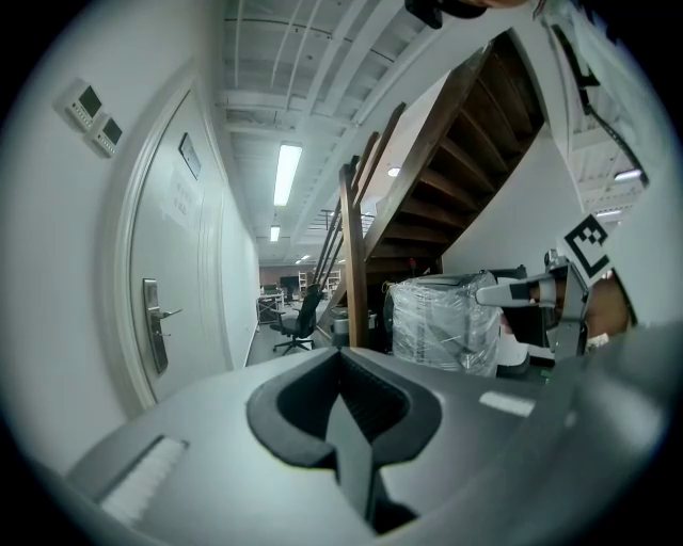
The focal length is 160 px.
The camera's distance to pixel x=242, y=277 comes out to 222 cm.
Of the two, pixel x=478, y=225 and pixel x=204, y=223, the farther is pixel x=478, y=225.
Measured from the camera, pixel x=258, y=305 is 357 cm away.
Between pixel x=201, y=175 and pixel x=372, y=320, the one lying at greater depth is pixel x=372, y=320.
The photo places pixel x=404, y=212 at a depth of 114 cm.
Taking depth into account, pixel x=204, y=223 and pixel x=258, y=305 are 311 cm apart.
